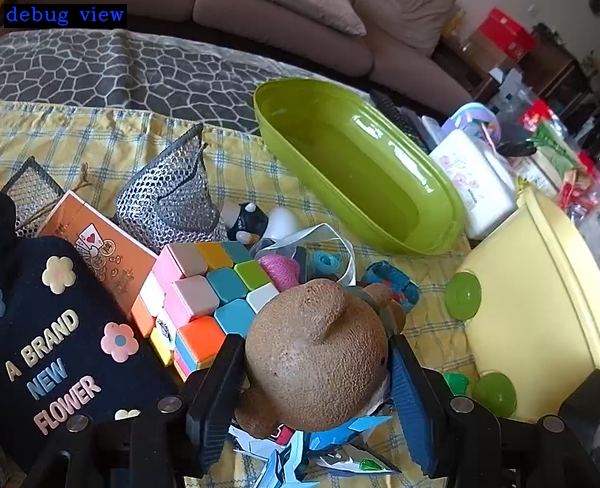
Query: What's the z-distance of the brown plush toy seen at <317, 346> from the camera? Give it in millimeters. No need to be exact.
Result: 96 mm
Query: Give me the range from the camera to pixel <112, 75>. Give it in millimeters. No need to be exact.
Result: 305 mm
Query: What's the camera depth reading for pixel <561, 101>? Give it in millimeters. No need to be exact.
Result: 1829 mm
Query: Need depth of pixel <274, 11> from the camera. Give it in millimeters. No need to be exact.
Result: 773 mm
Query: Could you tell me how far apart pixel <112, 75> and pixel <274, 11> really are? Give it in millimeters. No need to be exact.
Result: 682 mm
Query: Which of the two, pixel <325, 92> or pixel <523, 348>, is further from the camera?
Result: pixel <325, 92>
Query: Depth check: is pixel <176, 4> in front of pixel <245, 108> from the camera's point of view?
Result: nope
